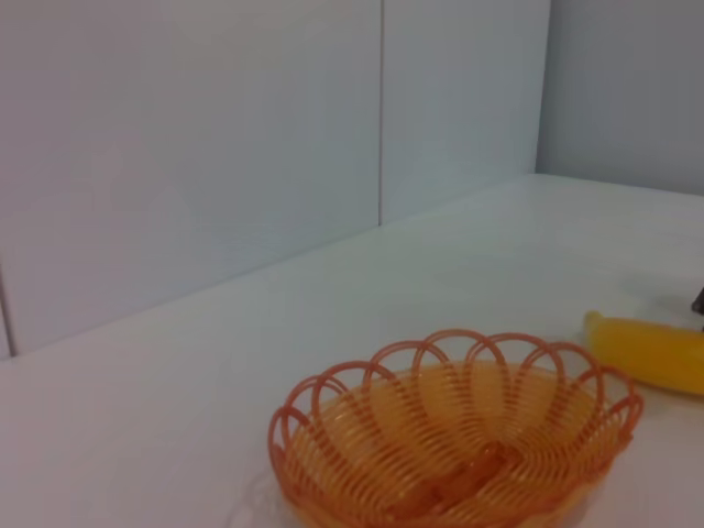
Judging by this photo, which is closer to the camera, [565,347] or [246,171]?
[565,347]

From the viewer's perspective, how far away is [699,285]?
555 millimetres

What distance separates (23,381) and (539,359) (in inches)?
12.71

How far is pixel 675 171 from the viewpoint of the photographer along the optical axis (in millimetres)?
855

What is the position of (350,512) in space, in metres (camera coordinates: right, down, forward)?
(0.002, 0.102, 0.281)

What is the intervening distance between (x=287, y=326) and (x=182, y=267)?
0.343 ft

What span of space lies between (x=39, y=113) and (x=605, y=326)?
14.75 inches

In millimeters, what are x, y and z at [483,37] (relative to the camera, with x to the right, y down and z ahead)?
(159, -263, 774)

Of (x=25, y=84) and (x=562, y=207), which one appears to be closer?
(x=25, y=84)

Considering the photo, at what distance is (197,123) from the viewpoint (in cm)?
50.3

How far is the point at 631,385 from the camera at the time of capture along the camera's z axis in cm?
38.3

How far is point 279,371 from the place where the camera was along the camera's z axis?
424 millimetres

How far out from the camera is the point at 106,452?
0.346 meters

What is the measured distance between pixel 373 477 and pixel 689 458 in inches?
6.44

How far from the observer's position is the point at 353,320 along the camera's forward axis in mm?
494

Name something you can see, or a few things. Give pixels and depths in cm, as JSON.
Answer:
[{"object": "tiled wall", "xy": [220, 131], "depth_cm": 52.1}]

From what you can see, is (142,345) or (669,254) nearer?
(142,345)

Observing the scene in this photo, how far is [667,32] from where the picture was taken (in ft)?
2.688
